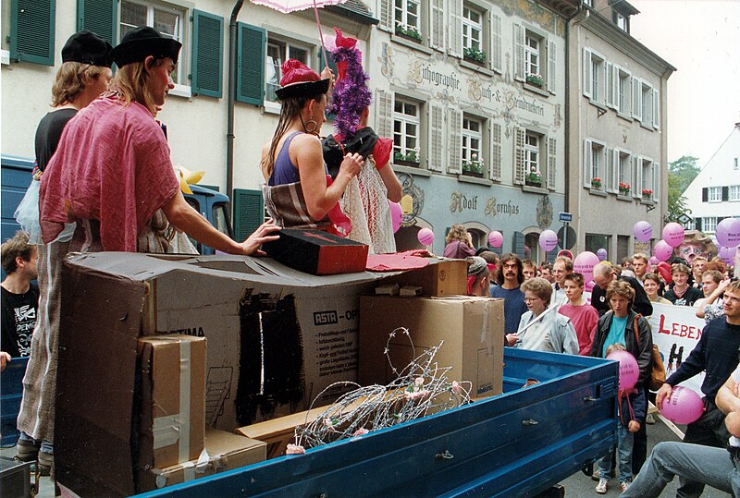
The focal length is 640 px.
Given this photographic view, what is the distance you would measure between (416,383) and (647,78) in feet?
88.6

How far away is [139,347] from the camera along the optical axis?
5.30 feet

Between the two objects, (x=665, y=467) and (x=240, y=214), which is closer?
(x=665, y=467)

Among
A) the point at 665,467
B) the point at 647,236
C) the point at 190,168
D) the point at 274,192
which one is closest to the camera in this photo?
the point at 274,192

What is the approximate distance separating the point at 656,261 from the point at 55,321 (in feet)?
47.2

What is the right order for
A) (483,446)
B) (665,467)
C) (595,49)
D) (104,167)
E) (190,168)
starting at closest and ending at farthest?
(104,167) < (483,446) < (665,467) < (190,168) < (595,49)

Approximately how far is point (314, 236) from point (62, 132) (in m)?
0.94

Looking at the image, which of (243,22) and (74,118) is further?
(243,22)

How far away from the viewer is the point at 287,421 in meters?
2.15

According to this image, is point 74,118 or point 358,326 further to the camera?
point 358,326

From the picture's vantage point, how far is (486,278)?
16.3 feet

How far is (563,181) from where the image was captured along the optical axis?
20141 millimetres

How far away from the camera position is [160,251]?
2287 mm

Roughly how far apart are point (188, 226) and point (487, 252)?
5.52 meters

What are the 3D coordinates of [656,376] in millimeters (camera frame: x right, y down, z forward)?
(2277, 1015, 5102)

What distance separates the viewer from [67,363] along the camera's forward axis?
72.8 inches

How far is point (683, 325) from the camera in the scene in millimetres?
6926

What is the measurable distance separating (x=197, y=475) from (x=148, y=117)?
1134 millimetres

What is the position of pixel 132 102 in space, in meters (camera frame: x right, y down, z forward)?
(-0.78, -0.49, 2.12)

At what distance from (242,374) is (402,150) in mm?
12447

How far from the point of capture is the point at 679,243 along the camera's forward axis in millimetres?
13070

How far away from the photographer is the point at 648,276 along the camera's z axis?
26.0 feet

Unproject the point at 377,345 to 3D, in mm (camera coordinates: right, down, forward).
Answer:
(34, 414, 2760)
